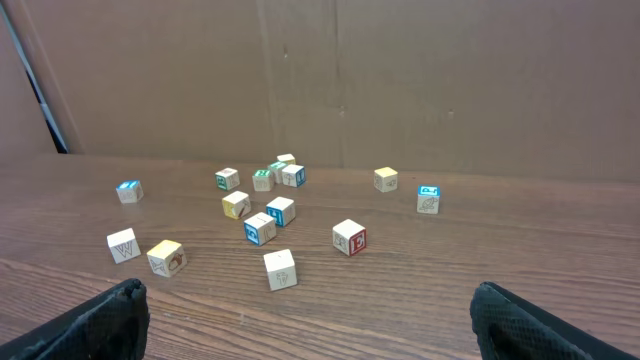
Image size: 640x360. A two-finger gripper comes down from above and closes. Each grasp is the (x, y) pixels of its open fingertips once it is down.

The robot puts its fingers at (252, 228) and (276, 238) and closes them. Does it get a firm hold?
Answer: Yes

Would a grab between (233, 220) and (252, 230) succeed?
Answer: No

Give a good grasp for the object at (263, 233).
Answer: [[241, 240], [281, 229]]

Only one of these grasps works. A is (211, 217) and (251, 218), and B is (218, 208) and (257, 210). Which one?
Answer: B

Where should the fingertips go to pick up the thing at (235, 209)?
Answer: [[215, 210], [261, 209]]

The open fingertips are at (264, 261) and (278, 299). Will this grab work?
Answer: Yes

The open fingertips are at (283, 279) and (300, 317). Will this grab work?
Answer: No

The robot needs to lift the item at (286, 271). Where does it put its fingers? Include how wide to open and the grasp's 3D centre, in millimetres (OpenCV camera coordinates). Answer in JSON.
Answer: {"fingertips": [[258, 281], [303, 269]], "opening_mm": 52, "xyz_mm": [-41, 111, 370]}

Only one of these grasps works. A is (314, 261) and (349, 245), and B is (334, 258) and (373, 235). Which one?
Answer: B

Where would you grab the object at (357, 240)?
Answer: [[329, 232], [369, 256]]

